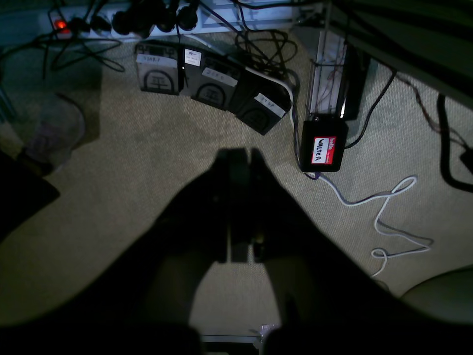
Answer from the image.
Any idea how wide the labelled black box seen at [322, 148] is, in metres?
0.103 m wide.
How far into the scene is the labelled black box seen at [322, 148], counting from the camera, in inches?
Maybe 25.3 in.
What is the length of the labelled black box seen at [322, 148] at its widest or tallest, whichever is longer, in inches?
I make the labelled black box seen at [322, 148] about 5.7 in.
